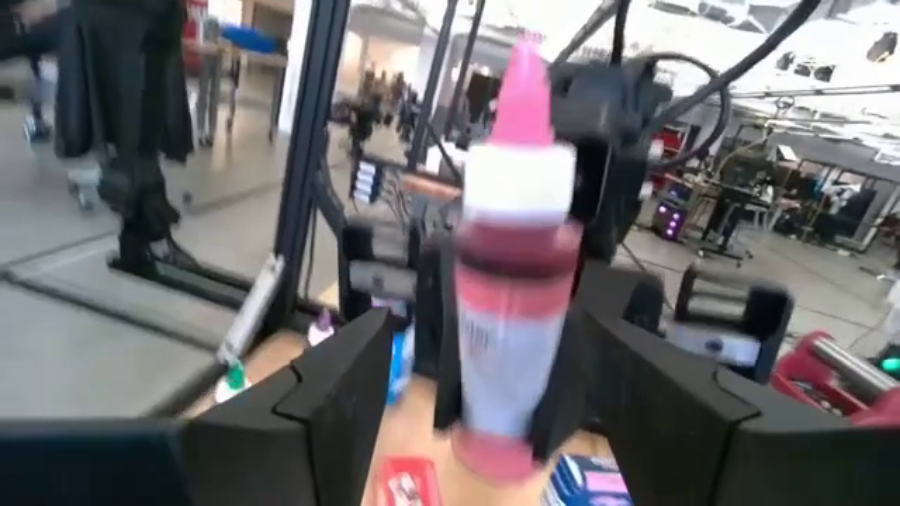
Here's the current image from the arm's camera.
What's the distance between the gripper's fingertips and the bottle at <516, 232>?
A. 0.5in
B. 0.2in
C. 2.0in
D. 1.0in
D.
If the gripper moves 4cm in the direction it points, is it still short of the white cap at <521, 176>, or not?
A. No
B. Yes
A.
